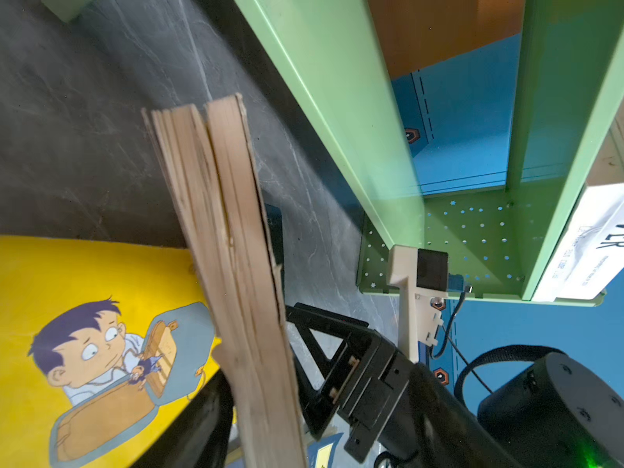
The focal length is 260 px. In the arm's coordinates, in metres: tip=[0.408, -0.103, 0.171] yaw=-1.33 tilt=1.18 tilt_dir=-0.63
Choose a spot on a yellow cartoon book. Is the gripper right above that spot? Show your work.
Yellow cartoon book: pixel (88, 340)
Spot straight below the gripper: (117, 340)
Error right in the image ≈ -0.014 m
Error up in the image ≈ 0.003 m
Image right, in the arm's axes = (cos(yaw), sin(yaw)) = (cos(-1.33), sin(-1.33)) = (0.238, -0.971)
Image up, in the arm's axes = (-sin(yaw), cos(yaw)) = (0.971, 0.238)
Move = error right · image right + error up · image up = -0.014 · (0.238, -0.971) + 0.003 · (0.971, 0.238) = (0.000, 0.014) m
New position = tip + move = (0.408, -0.103) + (0.000, 0.014) = (0.408, -0.089) m
Length of the move = √(0.000² + 0.014²) = 0.014 m
Lined up (within 0.02 m)? 0.014 < 0.02, so yes
